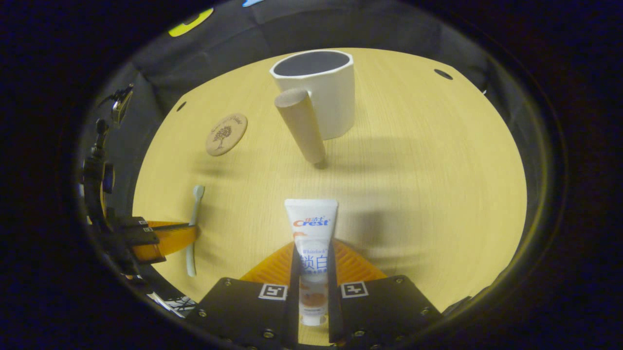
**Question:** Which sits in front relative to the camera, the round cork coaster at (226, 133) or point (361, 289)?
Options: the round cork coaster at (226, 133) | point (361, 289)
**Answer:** point (361, 289)

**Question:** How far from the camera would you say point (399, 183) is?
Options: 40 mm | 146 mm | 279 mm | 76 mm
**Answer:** 146 mm

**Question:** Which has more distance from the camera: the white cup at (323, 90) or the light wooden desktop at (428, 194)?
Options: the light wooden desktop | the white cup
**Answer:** the light wooden desktop

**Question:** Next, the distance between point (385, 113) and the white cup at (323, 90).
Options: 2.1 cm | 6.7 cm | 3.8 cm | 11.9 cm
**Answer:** 11.9 cm

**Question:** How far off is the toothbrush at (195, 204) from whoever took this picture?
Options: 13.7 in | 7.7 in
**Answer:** 7.7 in

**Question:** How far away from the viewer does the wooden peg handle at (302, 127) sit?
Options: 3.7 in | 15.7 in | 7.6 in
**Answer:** 3.7 in

